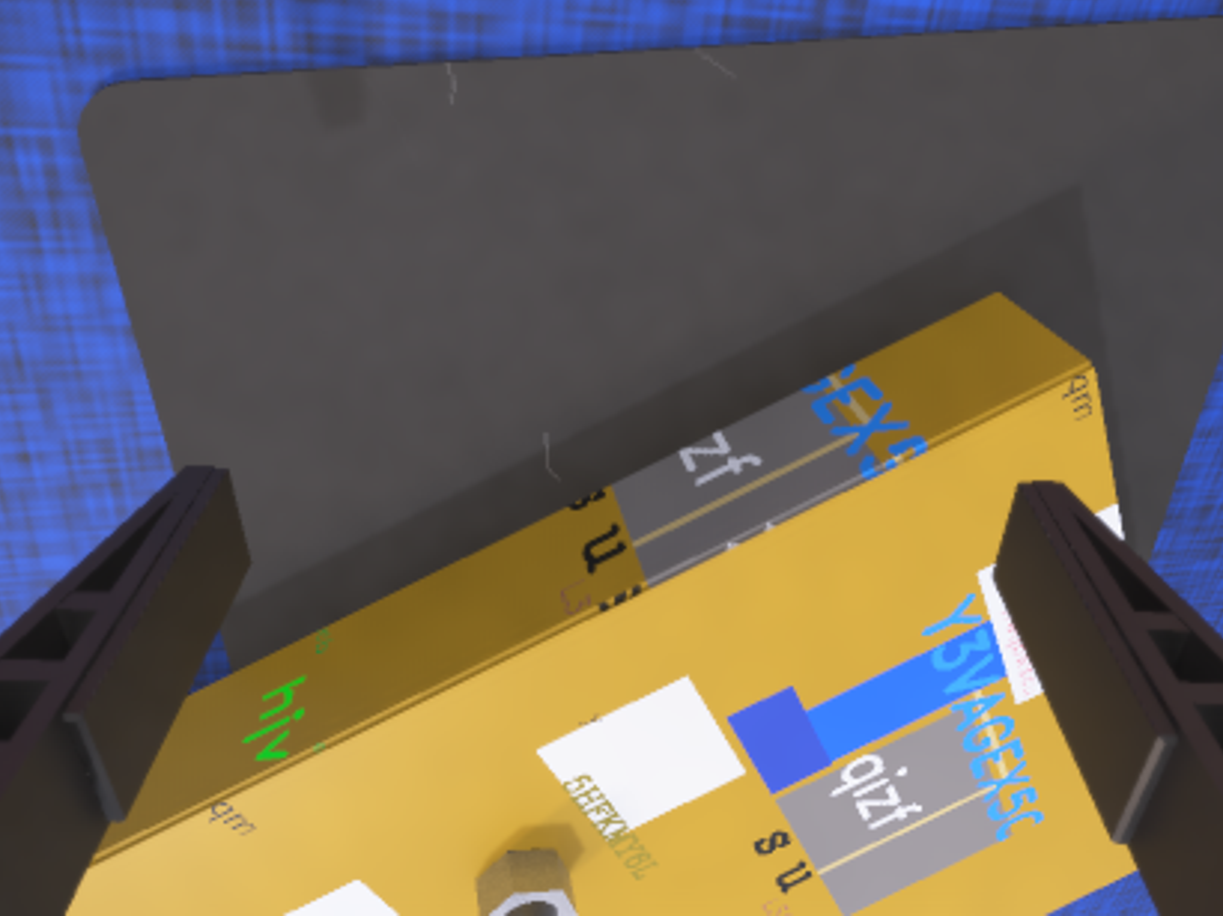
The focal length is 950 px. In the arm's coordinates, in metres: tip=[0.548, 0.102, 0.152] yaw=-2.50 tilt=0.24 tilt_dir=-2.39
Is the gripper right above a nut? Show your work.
Nut: pixel (523, 884)
Where the gripper would land: (539, 298)
Gap right in the image: about -0.012 m
Gap up in the image: about -0.101 m
Image right, in the arm's axes = (cos(yaw), sin(yaw)) = (cos(-2.50), sin(-2.50)) = (-0.801, -0.598)
Image up, in the arm's axes = (-sin(yaw), cos(yaw)) = (0.598, -0.801)
Move = gap right * image right + gap up * image up = -0.012 * (-0.801, -0.598) + (-0.101) * (0.598, -0.801) = (-0.051, 0.088) m
Goal = tip + move = (0.548, 0.102) + (-0.051, 0.088) = (0.497, 0.190) m
Length of the move = sqrt((-0.051)^2 + 0.088^2) = 0.102 m
Lined up (within 0.02 m)? 0.102 >= 0.02, so no
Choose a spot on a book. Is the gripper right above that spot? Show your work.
Book: pixel (681, 684)
Where the gripper would land: (539, 298)
Gap right in the image: about 0.019 m
Gap up in the image: about -0.064 m
Image right, in the arm's axes = (cos(yaw), sin(yaw)) = (cos(-2.50), sin(-2.50)) = (-0.801, -0.598)
Image up, in the arm's axes = (-sin(yaw), cos(yaw)) = (0.598, -0.801)
Move = gap right * image right + gap up * image up = 0.019 * (-0.801, -0.598) + (-0.064) * (0.598, -0.801) = (-0.053, 0.040) m
Goal = tip + move = (0.548, 0.102) + (-0.053, 0.040) = (0.495, 0.142) m
Length of the move = sqrt((-0.053)^2 + 0.040^2) = 0.066 m
Lined up (within 0.02 m)? 0.066 >= 0.02, so no
